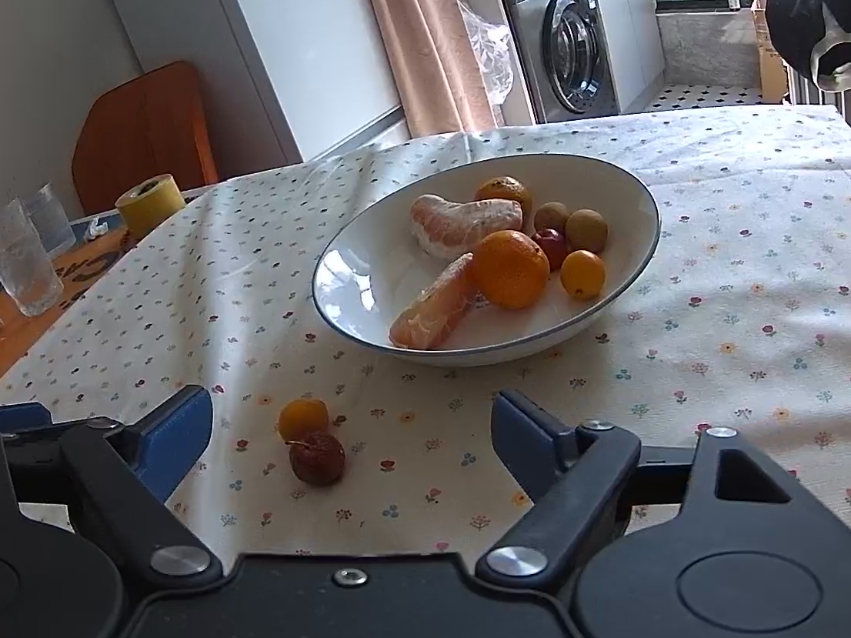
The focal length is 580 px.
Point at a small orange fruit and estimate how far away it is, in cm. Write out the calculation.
Location: (303, 417)
Opposite edges: (277, 427), (327, 409)
Span in pixels = √((327 − 277)² + (427 − 409)²) = 53 px
Real span ≈ 2.7 cm
Depth = focal length × real span / span in pixels = 580 × 2.7 / 53 = 29.5 cm
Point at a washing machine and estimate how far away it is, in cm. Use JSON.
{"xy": [565, 38], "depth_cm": 175.7}
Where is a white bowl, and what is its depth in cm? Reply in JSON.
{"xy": [357, 281], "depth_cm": 36.1}
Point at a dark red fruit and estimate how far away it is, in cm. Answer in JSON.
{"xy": [316, 458], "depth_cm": 24.6}
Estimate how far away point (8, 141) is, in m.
1.24
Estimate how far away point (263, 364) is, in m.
0.35
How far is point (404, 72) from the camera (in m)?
1.30
